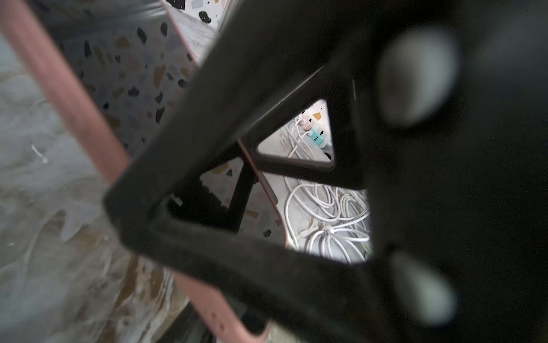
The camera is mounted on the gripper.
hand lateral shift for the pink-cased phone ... Left: 16 millimeters
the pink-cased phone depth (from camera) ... 54 millimeters
